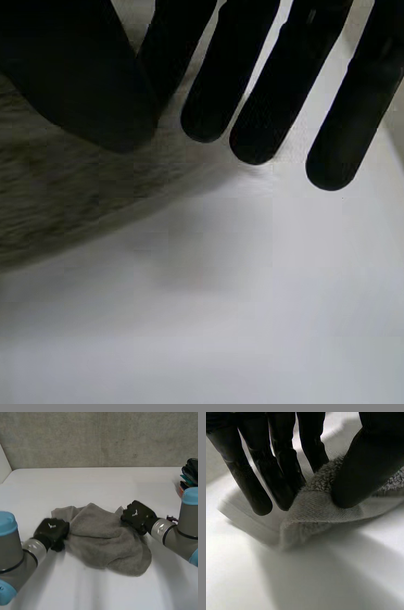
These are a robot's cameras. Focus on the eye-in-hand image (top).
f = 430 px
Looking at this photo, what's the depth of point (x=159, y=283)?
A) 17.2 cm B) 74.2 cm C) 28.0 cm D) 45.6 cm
A
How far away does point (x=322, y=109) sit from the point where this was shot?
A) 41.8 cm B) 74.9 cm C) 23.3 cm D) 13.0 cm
A
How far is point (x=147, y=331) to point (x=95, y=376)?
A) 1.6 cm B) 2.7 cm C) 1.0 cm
B
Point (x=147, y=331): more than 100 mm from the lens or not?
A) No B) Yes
B
